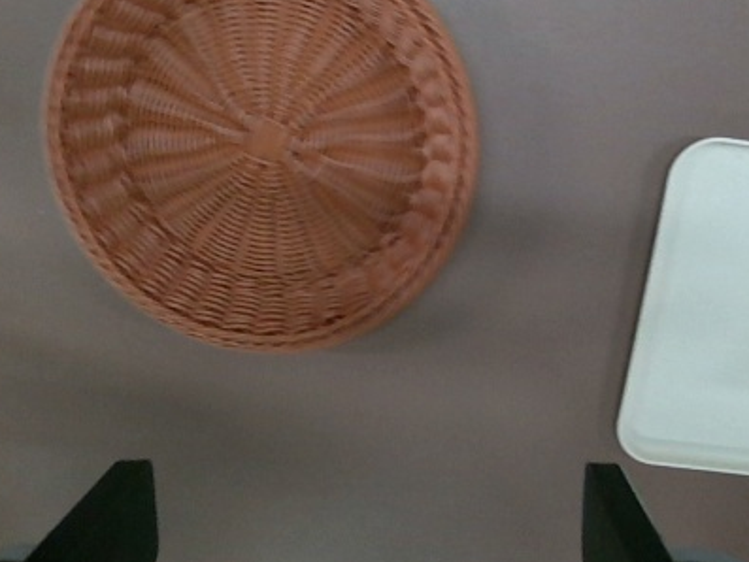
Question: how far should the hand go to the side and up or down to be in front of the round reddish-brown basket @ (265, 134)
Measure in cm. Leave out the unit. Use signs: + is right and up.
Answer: [-10.4, 6.5]

